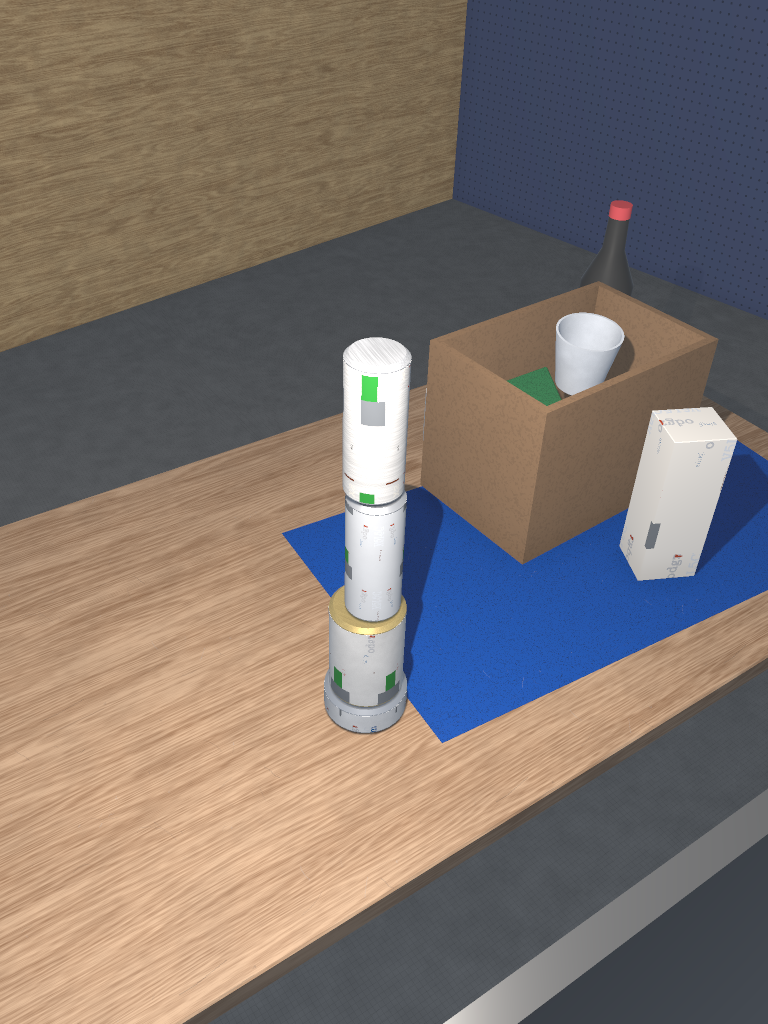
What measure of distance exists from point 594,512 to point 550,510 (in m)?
0.098

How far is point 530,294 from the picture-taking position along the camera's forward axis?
12.299 feet

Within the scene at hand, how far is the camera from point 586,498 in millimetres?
1176

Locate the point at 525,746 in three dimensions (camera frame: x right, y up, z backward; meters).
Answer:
(0.142, -0.236, -0.948)

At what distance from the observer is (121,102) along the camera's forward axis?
3149 millimetres

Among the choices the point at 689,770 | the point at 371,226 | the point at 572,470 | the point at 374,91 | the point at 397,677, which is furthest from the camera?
the point at 371,226

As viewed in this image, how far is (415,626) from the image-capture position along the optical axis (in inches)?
42.30

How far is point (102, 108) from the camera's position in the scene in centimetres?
311.3

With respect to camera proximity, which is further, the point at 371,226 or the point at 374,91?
the point at 371,226

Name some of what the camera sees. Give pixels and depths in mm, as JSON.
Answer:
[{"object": "cup", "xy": [581, 362], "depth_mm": 1161}]

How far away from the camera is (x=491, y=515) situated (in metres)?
1.178

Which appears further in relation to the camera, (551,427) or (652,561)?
(652,561)

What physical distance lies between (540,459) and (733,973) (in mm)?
543

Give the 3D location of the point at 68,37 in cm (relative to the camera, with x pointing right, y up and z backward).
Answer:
(-97.9, 147.2, -292.9)

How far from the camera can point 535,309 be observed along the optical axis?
1225 mm

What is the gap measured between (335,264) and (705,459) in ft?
10.117

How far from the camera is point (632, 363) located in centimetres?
128.6

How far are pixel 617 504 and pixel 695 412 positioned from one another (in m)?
0.201
